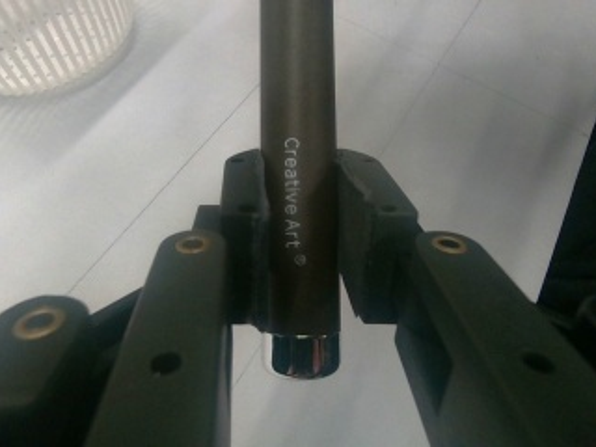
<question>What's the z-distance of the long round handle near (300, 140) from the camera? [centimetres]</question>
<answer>9.0 cm, roughly.</answer>
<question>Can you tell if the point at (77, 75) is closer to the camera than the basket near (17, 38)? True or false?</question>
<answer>False.</answer>
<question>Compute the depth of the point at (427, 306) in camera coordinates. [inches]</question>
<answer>2.9 in, roughly.</answer>
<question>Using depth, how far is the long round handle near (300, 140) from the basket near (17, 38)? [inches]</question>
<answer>~7.8 in</answer>
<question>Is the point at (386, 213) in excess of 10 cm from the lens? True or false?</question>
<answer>False.</answer>
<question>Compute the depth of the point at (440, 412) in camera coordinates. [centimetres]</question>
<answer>Somewhere near 6.9 cm.</answer>
